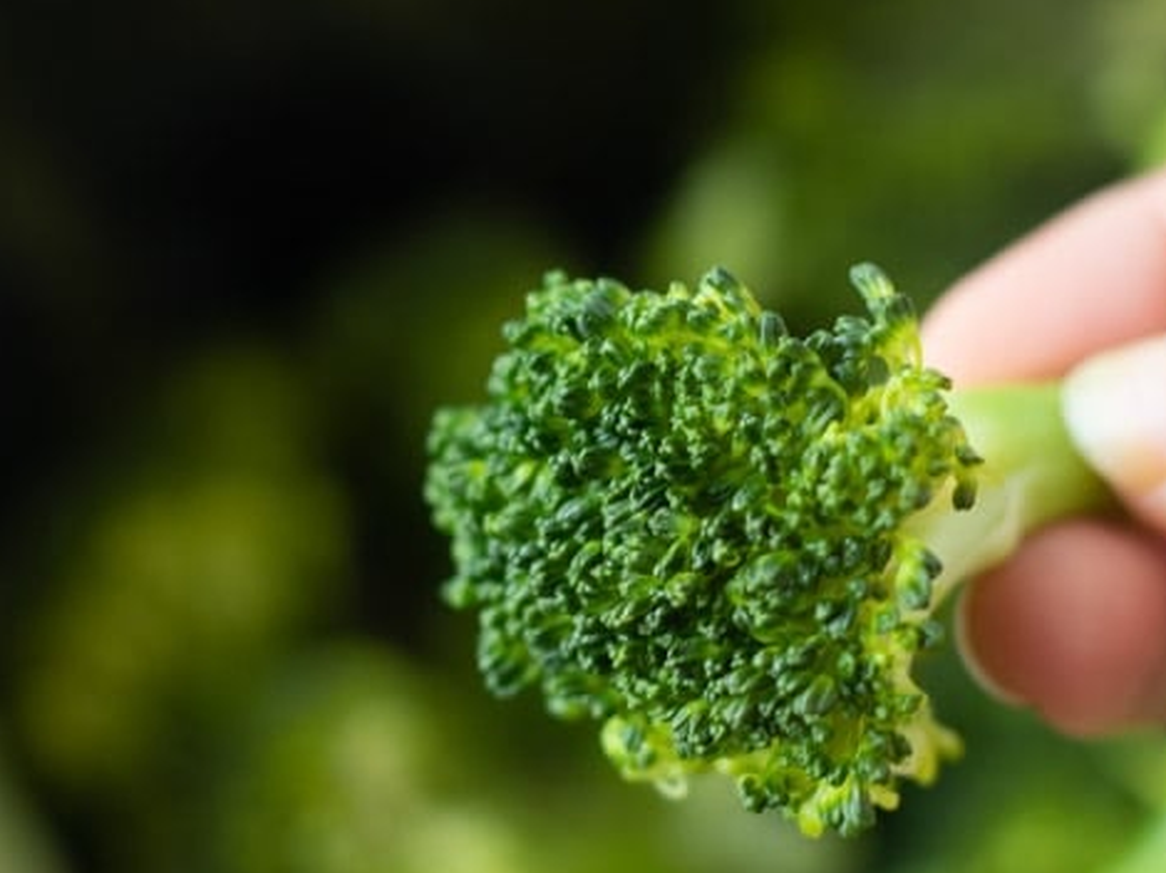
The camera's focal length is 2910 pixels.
Estimate depth: the broccoli floret held in hand at [735, 529].
A) 346 millimeters
B) 235 millimeters
C) 160 millimeters
D) 510 millimeters
Answer:
C) 160 millimeters
Estimate depth: point [554, 536].
A) 92 millimeters
B) 163 millimeters
Answer:
B) 163 millimeters
Estimate depth: point [519, 469].
A) 99 millimeters
B) 166 millimeters
C) 59 millimeters
D) 36 millimeters
Answer:
B) 166 millimeters
Estimate depth: point [388, 799].
A) 57 millimeters
B) 117 millimeters
C) 28 millimeters
D) 238 millimeters
Answer:
D) 238 millimeters
Estimate depth: point [695, 432].
A) 160 millimeters
B) 316 millimeters
C) 625 millimeters
Answer:
A) 160 millimeters
Give the 3D distance separating point [519, 469] and the broccoli floret held in hand at [735, 529]. (in mm)
Answer:
14 millimeters
